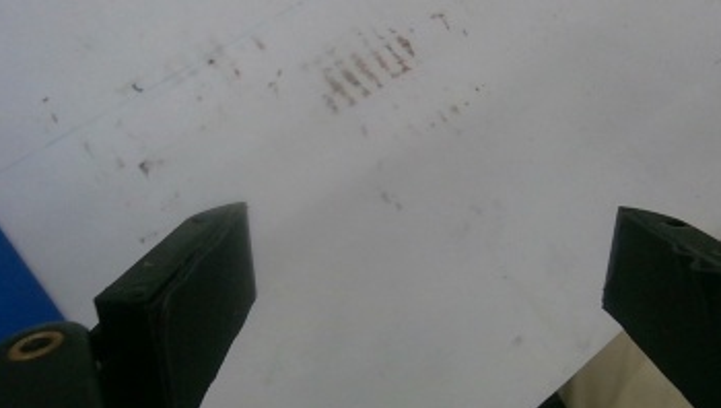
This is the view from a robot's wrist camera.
The spot at 441,349 appears at a camera distance of 10.8 in.
The spot at 320,155 appears at a camera distance of 11.1 in.
Comparing the spot at 598,38 with the spot at 297,392, the object at greater depth is the spot at 598,38.
The spot at 52,46 lies at roughly 10.7 in from the camera.
The estimated depth of the spot at 353,91 from the camera is 11.4 in.
The estimated depth of the spot at 277,400 from the camera is 10.2 in.
The direct distance between the spot at 320,155 and the spot at 353,91 works out to 1.9 in.
The distance separating the spot at 52,46 and the spot at 297,392 is roughly 9.8 in.
